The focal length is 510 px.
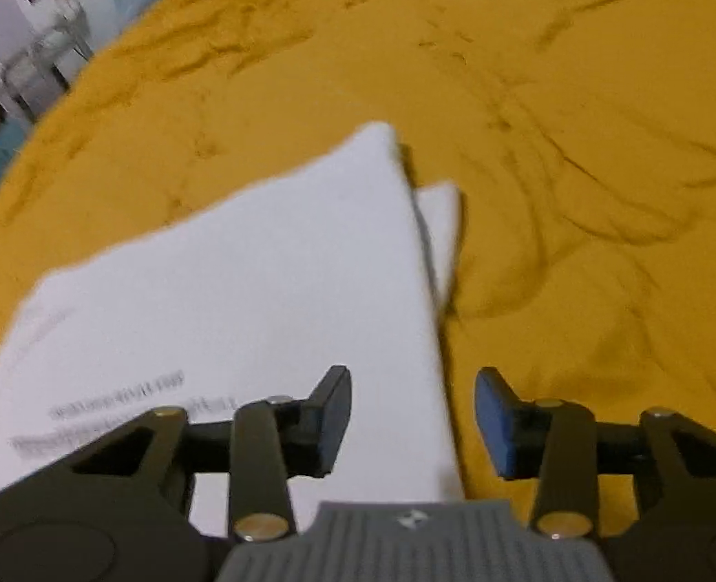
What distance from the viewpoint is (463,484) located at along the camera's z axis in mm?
195

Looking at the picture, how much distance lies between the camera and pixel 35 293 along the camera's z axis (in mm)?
532

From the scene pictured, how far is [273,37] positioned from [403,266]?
649 millimetres

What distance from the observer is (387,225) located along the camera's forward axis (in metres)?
0.323

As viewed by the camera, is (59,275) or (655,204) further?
(59,275)

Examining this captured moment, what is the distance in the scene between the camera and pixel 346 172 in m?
0.375

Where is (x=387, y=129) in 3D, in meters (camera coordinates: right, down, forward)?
(0.021, -0.122, 0.379)

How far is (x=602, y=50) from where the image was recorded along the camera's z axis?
358mm

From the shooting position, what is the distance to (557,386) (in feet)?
0.676

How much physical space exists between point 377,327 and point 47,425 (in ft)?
0.975

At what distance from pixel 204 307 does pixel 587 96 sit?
318mm

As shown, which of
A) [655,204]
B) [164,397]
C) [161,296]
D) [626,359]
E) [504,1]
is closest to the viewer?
[626,359]

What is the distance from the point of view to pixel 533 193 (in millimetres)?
291

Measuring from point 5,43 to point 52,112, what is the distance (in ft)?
3.816

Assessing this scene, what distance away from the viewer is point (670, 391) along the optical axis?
0.176 metres

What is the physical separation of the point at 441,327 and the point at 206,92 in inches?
26.13

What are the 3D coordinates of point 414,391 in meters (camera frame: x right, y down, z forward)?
(0.025, 0.045, 0.228)

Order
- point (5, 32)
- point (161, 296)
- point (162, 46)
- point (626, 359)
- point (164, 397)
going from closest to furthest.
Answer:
1. point (626, 359)
2. point (164, 397)
3. point (161, 296)
4. point (162, 46)
5. point (5, 32)

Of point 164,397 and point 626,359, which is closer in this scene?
point 626,359

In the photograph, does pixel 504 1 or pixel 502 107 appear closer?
pixel 502 107

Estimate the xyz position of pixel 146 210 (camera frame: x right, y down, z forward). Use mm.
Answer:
(-240, -87, 545)

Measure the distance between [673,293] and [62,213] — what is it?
794 mm

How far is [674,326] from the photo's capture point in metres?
0.195
